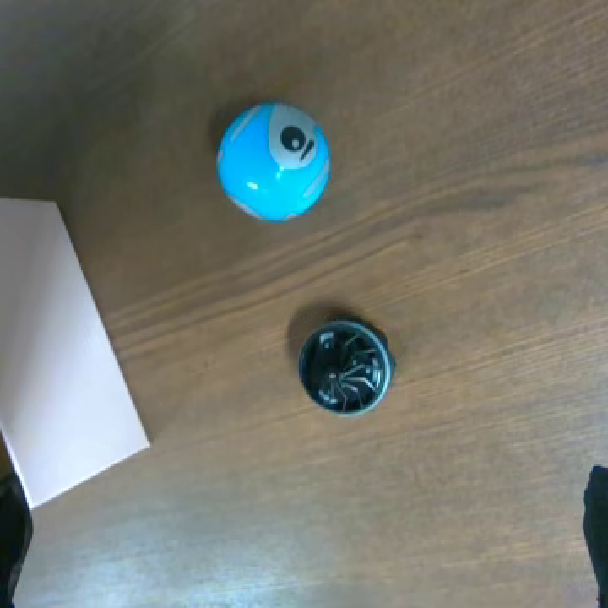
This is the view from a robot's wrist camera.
Q: What gripper opening do I need for the blue ball at column 272, row 162? Answer in inches. Tell me briefly.
A: Close to 2.2 inches.
Q: How far does the blue ball at column 272, row 162 lie from the point of view of this shot? Answer in inches. Tell me briefly.
A: The blue ball at column 272, row 162 sits about 10.6 inches away.
